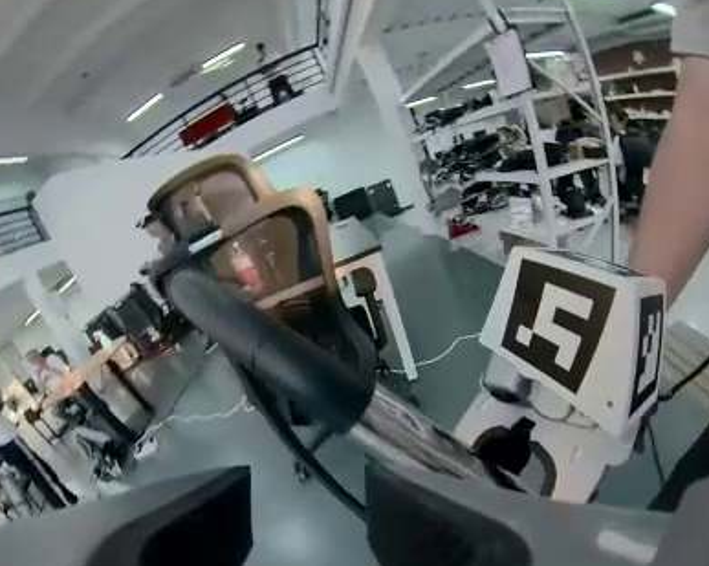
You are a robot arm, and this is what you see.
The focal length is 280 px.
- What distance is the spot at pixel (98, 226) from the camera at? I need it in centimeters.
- 334.0 cm.
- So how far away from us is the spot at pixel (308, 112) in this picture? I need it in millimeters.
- 4801 mm.
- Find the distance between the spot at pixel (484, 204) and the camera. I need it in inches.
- 94.1 in.
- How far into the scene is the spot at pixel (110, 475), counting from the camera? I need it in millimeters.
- 1339 mm.
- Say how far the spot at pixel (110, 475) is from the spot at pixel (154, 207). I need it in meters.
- 2.319 m.
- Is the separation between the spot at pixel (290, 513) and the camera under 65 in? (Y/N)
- Y.
